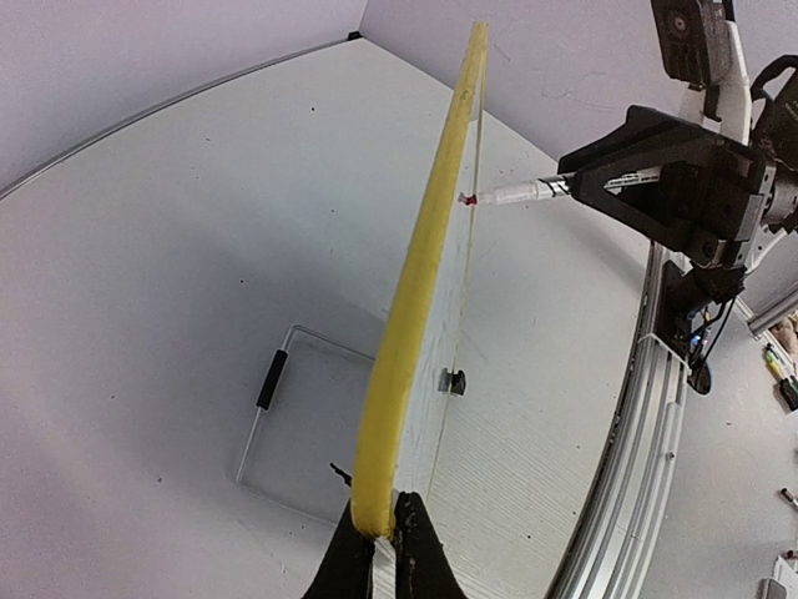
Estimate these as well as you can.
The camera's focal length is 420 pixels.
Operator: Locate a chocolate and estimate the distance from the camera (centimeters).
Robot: chocolate not visible
